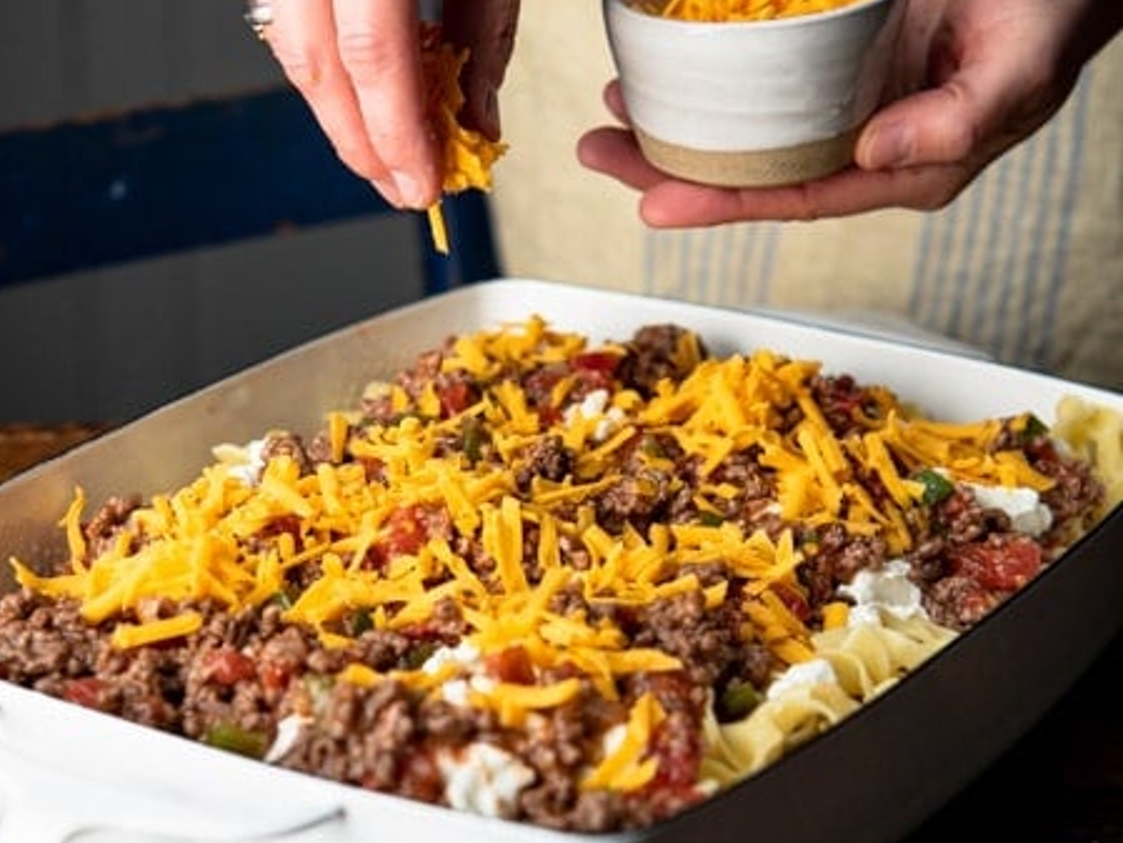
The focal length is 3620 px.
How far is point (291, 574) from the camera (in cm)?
99.2
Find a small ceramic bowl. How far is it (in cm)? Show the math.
Location: (751, 61)
Endpoints: (624, 86), (894, 26)
Size in pixels = √((894 - 624)² + (86 - 26)²) = 277 px
Real size ≈ 8.2 cm
Depth = focal length × real size / size in pixels = 3620 × 8.2 / 277 = 107.2 cm
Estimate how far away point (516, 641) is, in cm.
91.6
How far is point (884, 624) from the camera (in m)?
0.98
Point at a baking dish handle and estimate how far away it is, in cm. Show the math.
Location: (98, 809)
Endpoints: (8, 809), (338, 814)
Size in pixels = √((338 - 8)² + (814 - 809)²) = 330 px
Real size ≈ 8.1 cm
Depth = focal length × real size / size in pixels = 3620 × 8.1 / 330 = 88.9 cm
